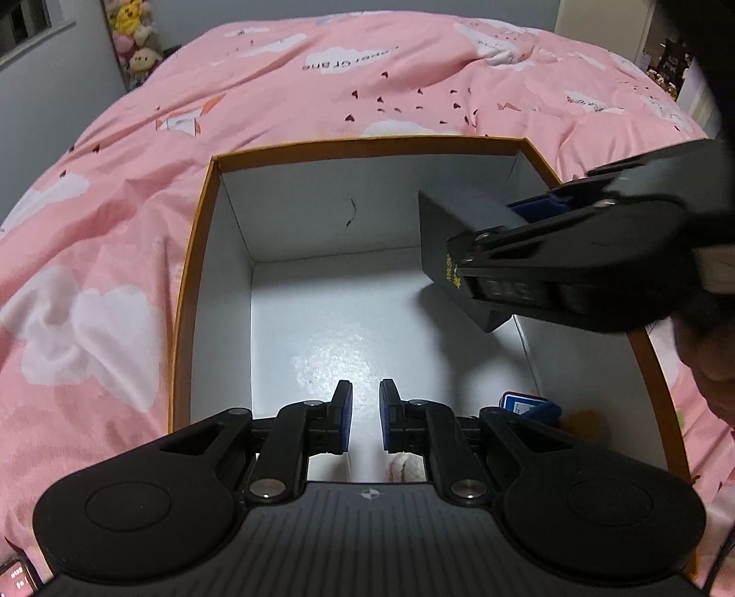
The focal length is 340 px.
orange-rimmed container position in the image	(367,144)
